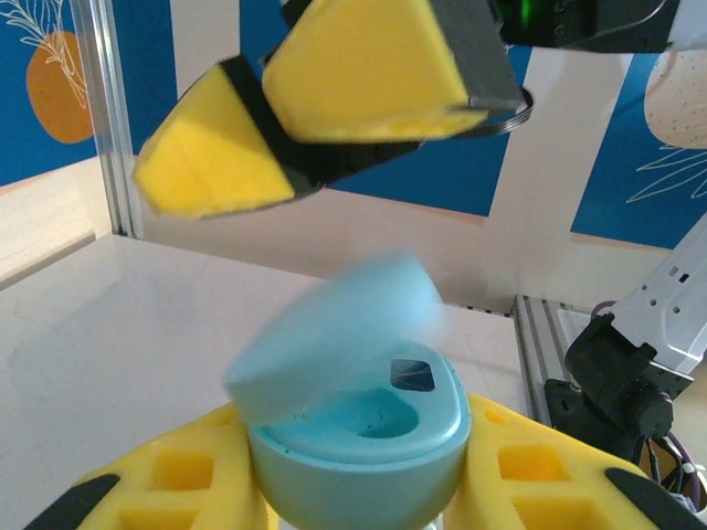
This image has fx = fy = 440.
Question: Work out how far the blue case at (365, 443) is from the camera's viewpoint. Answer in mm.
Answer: 63

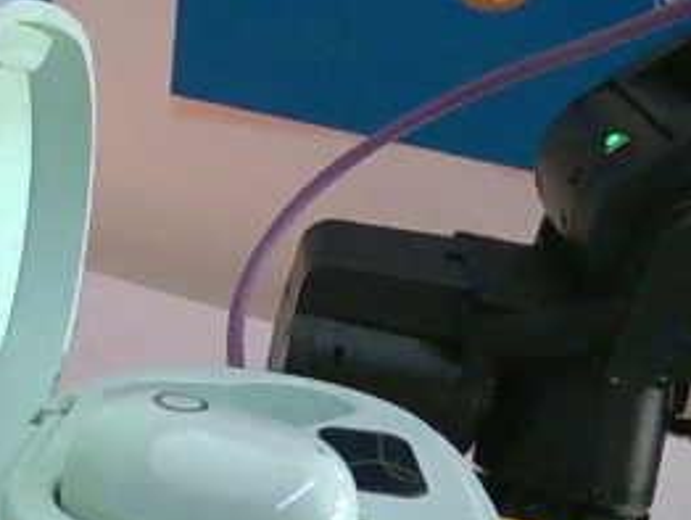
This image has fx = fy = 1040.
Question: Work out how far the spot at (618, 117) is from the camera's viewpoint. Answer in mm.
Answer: 307

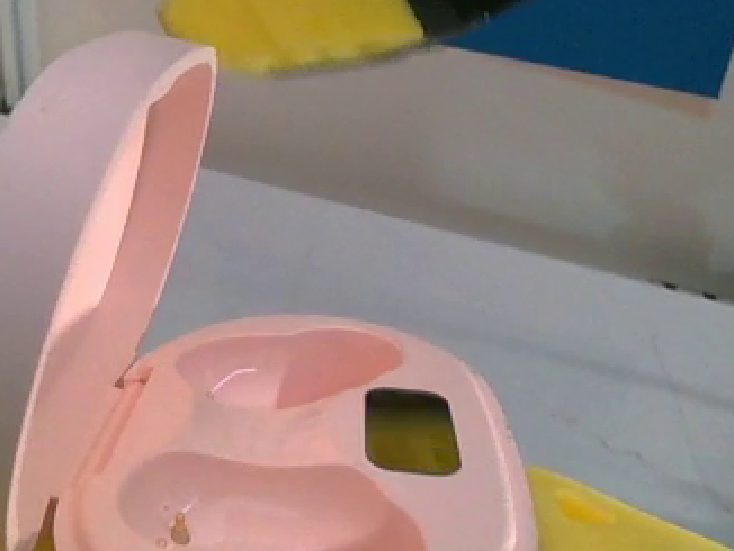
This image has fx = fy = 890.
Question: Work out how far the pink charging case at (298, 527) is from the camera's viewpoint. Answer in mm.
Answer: 73

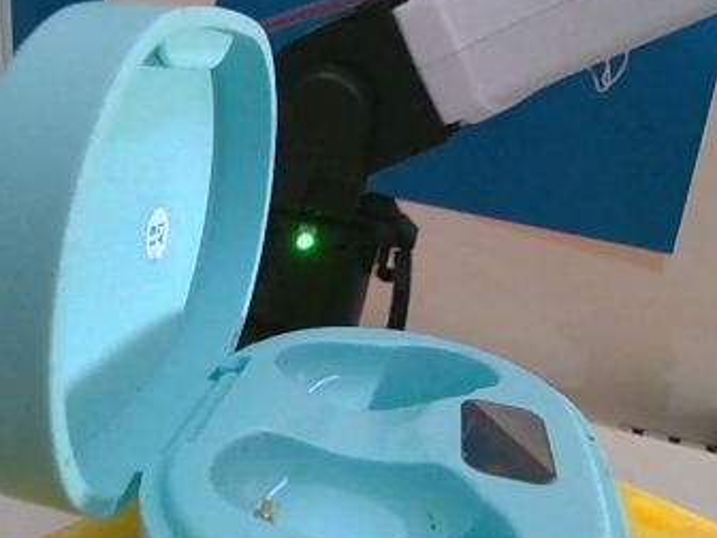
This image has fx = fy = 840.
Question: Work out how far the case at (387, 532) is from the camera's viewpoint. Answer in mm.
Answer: 78

